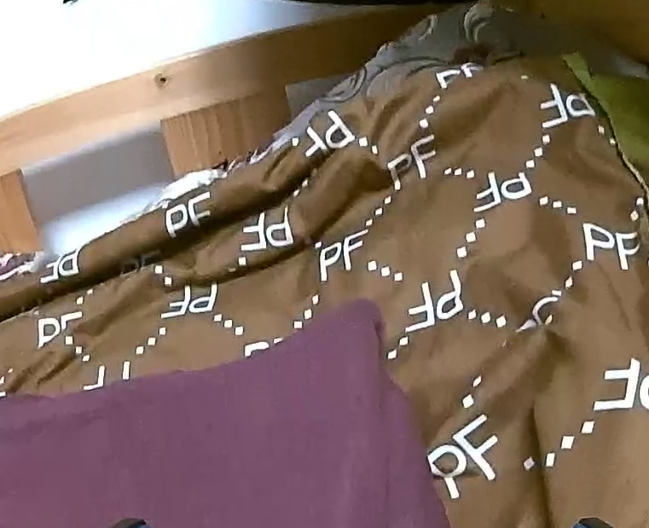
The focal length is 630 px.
| pixel column 573, row 244 camera depth | 29 centimetres. |
| range pixel column 484, row 69 to pixel column 629, row 478 | 28 centimetres. |
| pixel column 484, row 69 vs pixel column 170, row 493 nearer | Pixel column 170, row 493. |
